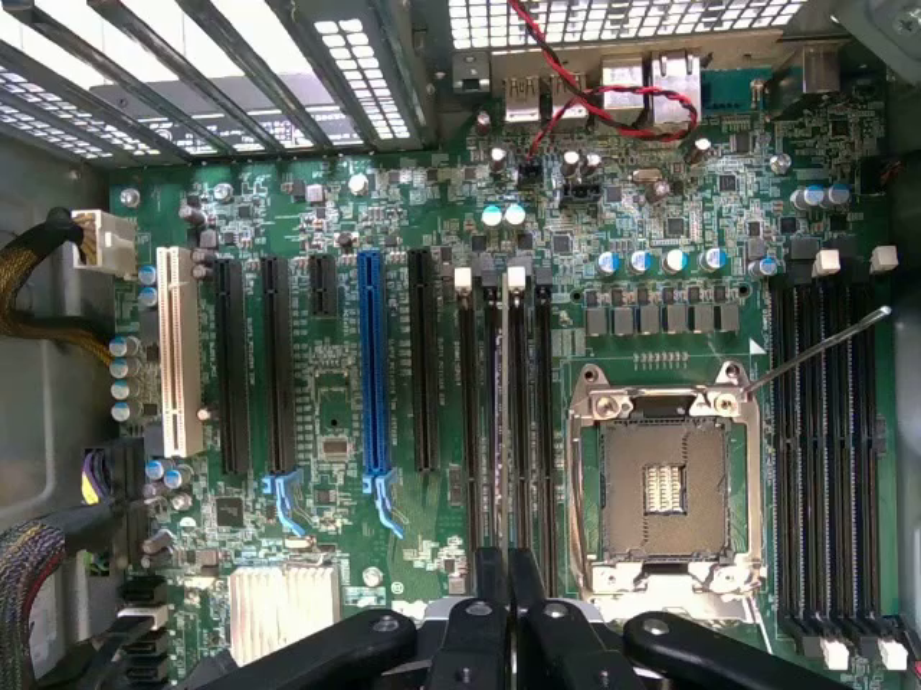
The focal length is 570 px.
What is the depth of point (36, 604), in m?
0.214
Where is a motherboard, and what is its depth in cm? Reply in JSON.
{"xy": [400, 362], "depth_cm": 23.8}
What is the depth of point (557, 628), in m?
0.095
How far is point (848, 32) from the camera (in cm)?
19.0
